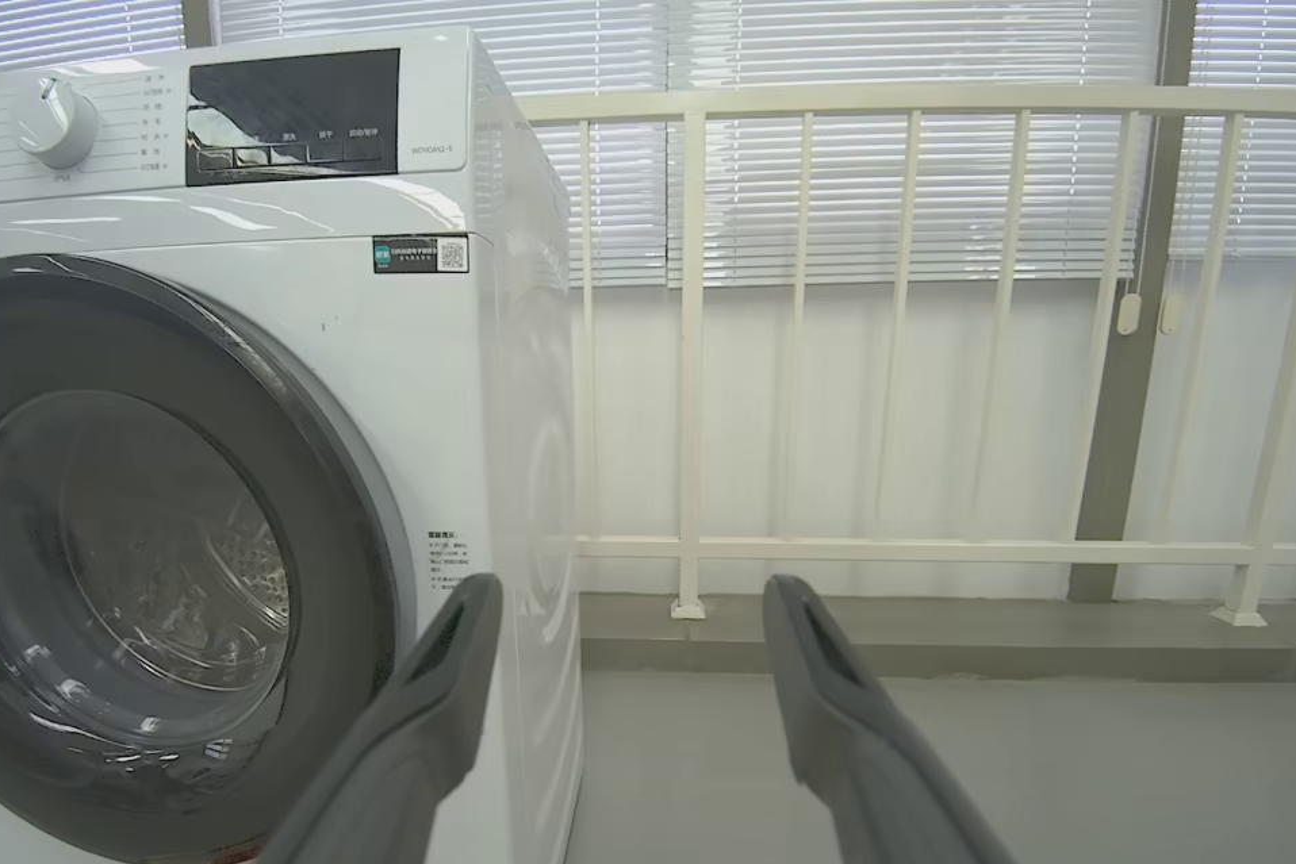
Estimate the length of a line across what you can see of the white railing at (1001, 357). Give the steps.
True size ≈ 83.2 cm
Edge pixels: (1001, 85), (1001, 561)
Apparent size = 561 - 85 = 476 px
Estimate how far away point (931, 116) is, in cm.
116.0
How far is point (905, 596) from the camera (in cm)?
142.0
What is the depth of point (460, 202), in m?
0.44
